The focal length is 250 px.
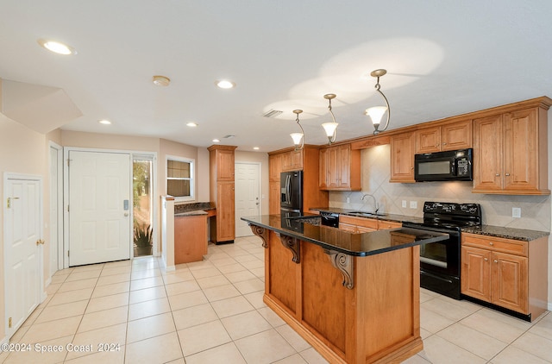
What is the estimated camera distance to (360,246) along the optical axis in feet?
5.70

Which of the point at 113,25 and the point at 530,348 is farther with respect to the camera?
the point at 530,348

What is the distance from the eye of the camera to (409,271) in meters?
2.19

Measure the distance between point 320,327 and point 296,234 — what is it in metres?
0.90

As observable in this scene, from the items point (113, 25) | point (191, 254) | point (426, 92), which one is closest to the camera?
point (113, 25)

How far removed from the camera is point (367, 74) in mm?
2109

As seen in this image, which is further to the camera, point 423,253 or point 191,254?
point 191,254

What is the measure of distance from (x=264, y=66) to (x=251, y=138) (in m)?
3.07

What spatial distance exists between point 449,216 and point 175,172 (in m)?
5.38

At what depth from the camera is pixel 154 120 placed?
367 centimetres

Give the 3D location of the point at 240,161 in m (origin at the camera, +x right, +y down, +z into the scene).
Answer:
(-0.98, -0.55, 6.86)

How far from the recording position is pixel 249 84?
7.66 feet

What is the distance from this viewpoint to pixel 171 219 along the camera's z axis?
13.9 feet

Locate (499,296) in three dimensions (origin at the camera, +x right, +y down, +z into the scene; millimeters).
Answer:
(2493, 1273, 2793)

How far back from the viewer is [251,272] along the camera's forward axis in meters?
4.21

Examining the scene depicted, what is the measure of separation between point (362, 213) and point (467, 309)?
207 cm

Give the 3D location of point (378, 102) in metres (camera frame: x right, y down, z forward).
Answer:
(1.15, -0.90, 2.82)

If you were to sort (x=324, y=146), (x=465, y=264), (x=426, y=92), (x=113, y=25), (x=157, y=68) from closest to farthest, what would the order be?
(x=113, y=25), (x=157, y=68), (x=426, y=92), (x=465, y=264), (x=324, y=146)

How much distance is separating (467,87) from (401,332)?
2.32m

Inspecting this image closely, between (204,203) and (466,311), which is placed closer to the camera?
(466,311)

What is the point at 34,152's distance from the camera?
299 cm

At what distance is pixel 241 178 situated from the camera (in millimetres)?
6941

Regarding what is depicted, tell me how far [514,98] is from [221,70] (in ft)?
10.0
